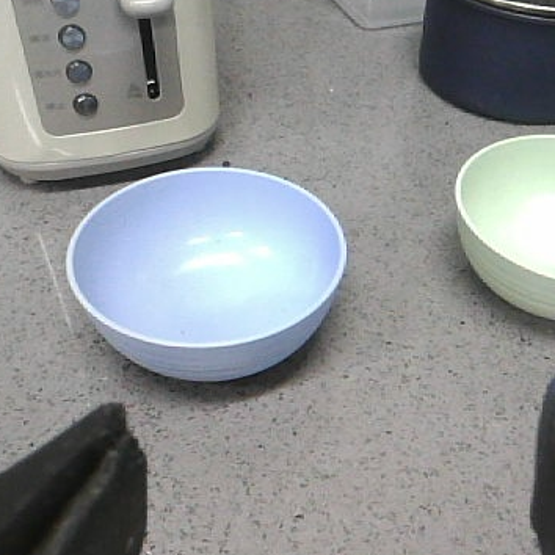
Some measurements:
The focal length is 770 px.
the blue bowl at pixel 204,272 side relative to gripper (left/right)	Left.
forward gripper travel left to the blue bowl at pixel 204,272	31.0 cm.
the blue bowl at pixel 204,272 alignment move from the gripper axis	8.0 cm left / 6.6 cm down.
